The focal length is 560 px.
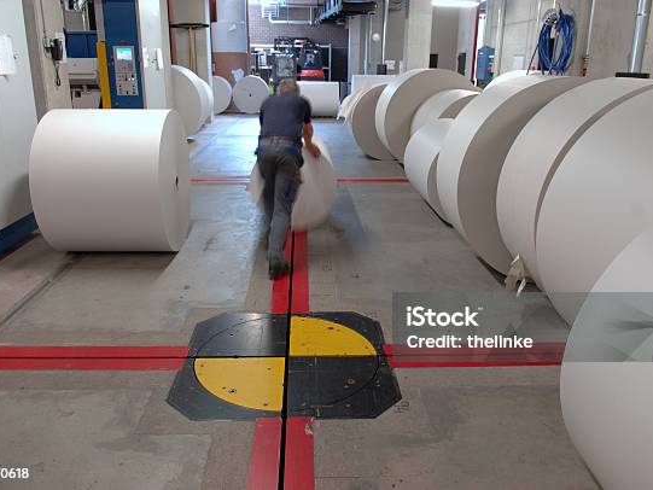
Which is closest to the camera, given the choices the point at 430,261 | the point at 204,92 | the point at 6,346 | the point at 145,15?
the point at 6,346

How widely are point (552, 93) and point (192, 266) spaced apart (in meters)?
2.98

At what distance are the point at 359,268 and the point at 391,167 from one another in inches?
182

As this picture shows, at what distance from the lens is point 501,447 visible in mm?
2427

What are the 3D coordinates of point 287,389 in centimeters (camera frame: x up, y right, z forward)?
(-72, -19, 281)

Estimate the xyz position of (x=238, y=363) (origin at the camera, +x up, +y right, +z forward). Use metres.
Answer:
(-0.64, -0.47, 3.04)

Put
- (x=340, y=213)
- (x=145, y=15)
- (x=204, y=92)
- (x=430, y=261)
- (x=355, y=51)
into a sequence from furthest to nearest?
(x=355, y=51) > (x=204, y=92) > (x=145, y=15) > (x=340, y=213) > (x=430, y=261)

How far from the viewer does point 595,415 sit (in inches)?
68.5

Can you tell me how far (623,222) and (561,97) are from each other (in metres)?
1.31

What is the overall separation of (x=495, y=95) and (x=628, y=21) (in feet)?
11.9

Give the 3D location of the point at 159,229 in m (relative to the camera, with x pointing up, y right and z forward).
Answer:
(0.12, -1.28, 4.33)

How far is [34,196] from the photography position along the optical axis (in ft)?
13.7

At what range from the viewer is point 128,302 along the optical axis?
3.77 meters

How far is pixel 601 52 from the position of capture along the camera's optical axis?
267 inches

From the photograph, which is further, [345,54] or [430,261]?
[345,54]

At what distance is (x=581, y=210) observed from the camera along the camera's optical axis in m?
2.82

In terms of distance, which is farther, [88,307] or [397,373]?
[88,307]

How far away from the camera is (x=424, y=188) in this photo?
18.5ft

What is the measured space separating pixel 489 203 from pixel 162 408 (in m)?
2.80

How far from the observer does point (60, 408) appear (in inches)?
105

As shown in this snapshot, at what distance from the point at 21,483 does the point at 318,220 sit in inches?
139

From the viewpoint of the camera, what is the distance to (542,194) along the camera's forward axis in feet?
10.8

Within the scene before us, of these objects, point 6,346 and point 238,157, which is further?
point 238,157
